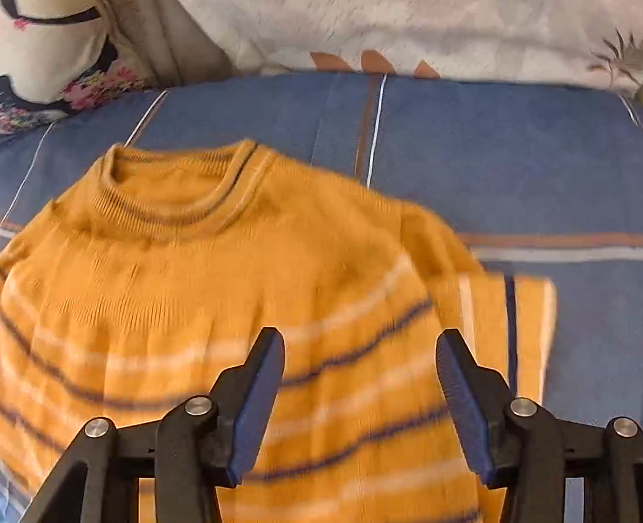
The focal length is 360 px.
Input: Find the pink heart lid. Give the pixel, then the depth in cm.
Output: No pink heart lid visible.
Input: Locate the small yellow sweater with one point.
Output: <201, 307>
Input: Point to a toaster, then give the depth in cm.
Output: Not in the image.
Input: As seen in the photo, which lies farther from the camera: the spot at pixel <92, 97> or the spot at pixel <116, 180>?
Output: spot at pixel <92, 97>
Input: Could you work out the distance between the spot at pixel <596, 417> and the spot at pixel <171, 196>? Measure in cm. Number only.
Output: 29.2
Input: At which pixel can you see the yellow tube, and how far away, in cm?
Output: No yellow tube in view.
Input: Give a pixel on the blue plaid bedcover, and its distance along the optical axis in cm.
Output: <630, 200>, 18.2 cm
